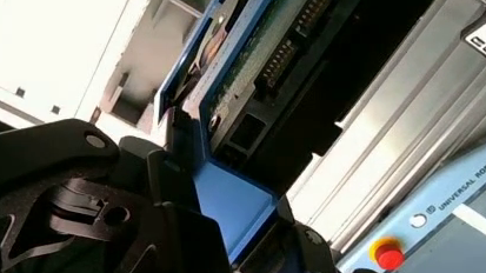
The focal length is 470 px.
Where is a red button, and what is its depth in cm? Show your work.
Pixel: (388, 255)
Endpoints: (383, 244), (395, 269)
Apparent size = √((395 − 383)² + (269 − 244)²) = 28 px
True size ≈ 3.1 cm
Depth = focal length × true size / apparent size = 470 × 3.1 / 28 = 52.0 cm
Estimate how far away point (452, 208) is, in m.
0.51
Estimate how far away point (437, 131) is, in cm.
50.1
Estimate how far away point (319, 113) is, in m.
0.12
